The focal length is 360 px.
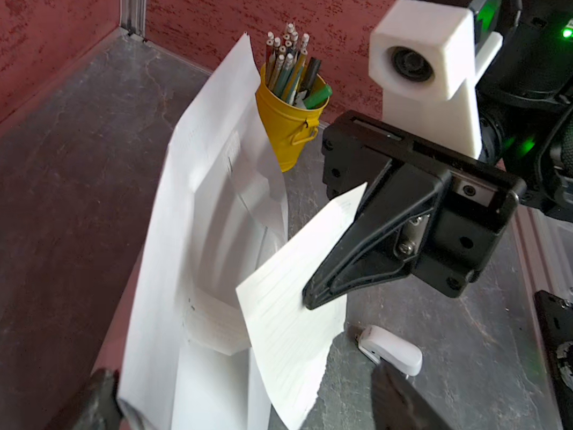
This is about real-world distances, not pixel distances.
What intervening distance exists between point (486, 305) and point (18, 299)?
55.6cm

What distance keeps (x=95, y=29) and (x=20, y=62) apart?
0.564 feet

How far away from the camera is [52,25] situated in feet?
1.403

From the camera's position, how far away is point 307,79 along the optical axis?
471mm

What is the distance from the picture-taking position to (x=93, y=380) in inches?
3.39

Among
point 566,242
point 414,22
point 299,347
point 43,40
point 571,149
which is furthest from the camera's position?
point 566,242

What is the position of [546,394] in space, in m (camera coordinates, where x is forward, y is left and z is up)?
(0.488, -0.302, -0.194)

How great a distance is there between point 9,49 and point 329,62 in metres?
0.470

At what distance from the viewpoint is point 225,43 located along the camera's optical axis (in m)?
0.628

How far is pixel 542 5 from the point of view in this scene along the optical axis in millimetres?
189

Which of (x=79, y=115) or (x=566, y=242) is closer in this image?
(x=79, y=115)

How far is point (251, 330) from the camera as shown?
0.492 ft

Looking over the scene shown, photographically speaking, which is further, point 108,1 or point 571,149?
point 108,1

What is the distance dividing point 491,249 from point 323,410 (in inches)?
9.88

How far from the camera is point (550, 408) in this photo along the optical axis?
1.574 feet

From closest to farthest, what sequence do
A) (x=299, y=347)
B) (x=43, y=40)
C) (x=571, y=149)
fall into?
(x=299, y=347)
(x=571, y=149)
(x=43, y=40)

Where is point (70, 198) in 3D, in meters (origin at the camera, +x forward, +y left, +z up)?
(0.386, 0.247, 0.017)

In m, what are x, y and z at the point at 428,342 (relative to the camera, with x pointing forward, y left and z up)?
(0.465, -0.163, -0.137)

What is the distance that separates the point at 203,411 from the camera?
0.578 ft

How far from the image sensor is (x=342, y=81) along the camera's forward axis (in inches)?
25.08

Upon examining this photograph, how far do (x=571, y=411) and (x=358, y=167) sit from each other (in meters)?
0.457

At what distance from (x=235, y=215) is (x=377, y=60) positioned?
137 millimetres

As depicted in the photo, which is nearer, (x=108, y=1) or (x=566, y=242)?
(x=108, y=1)
